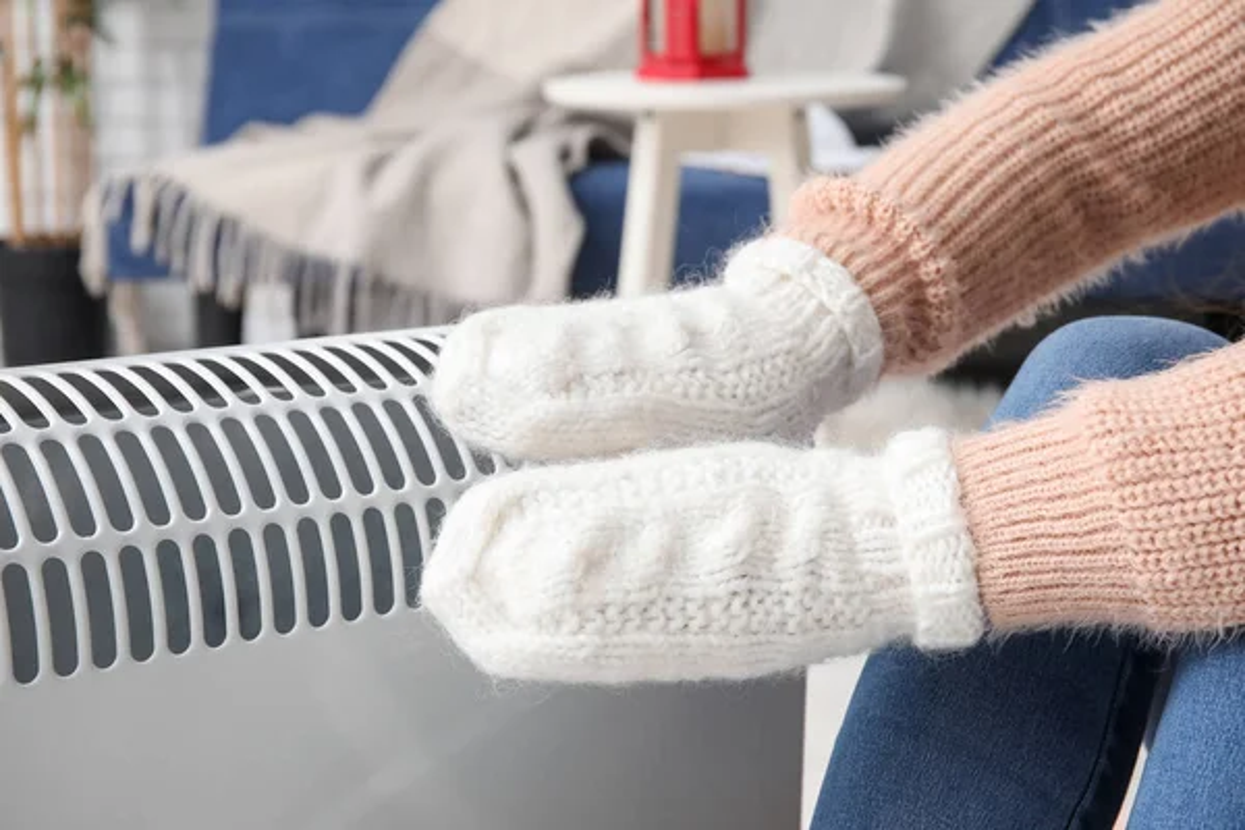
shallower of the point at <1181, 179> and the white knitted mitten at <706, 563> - the white knitted mitten at <706, 563>
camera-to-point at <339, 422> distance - 1.33 m
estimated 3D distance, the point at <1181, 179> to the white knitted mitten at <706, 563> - 0.38 m
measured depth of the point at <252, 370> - 1.35 m
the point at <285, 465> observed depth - 1.30 m
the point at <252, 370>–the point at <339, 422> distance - 0.06 m
